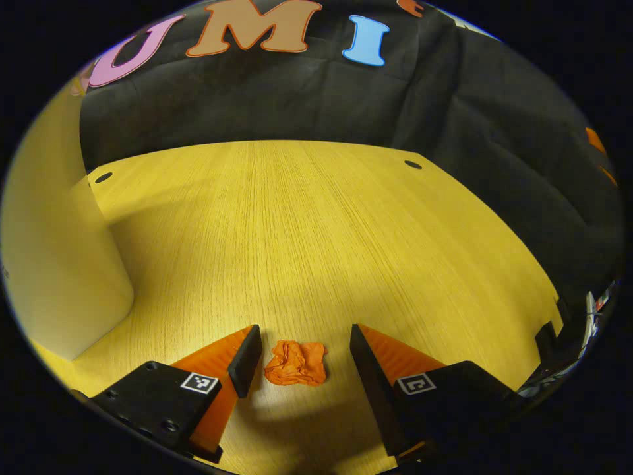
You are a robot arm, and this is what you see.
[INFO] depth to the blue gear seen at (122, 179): Blue gear not found
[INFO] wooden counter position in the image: (310, 224)
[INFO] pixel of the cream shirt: Not in frame
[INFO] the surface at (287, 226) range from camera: 257 mm
